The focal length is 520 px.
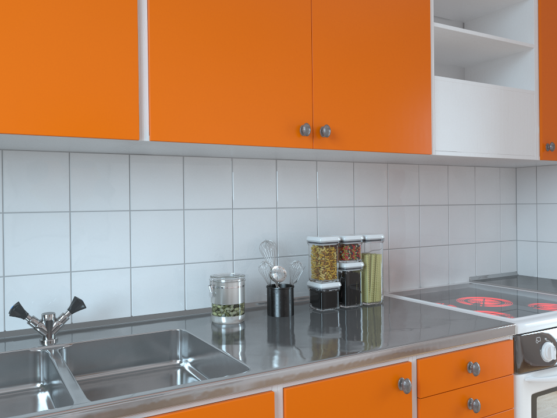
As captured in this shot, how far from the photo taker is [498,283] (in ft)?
7.96

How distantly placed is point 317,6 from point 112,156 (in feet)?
2.64

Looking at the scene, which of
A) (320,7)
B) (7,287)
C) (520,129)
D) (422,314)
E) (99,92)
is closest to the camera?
(99,92)

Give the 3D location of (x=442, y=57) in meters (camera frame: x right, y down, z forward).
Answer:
(0.72, -0.67, 2.32)

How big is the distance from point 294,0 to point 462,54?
103 cm

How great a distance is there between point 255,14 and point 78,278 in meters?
0.96

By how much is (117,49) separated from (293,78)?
533 mm

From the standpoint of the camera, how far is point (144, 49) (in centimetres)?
134

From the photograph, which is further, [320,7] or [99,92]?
[320,7]

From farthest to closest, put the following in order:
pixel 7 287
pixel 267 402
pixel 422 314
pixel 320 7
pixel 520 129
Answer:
1. pixel 520 129
2. pixel 422 314
3. pixel 320 7
4. pixel 7 287
5. pixel 267 402

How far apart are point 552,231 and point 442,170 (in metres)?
0.64

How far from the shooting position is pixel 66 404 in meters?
1.09

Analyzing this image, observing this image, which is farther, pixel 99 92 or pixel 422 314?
pixel 422 314

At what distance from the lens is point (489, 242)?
2.60m

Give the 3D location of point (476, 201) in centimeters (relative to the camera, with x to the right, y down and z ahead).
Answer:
(96, -4, 255)

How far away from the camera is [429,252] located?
2.38m

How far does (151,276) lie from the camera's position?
1.71m

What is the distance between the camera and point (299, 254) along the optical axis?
2.01m

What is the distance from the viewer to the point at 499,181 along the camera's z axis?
104 inches

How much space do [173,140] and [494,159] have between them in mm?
1386

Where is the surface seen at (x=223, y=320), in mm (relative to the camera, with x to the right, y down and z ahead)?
(-173, 352, 1624)

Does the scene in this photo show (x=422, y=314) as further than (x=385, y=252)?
No

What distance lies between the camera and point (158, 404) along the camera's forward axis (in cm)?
103
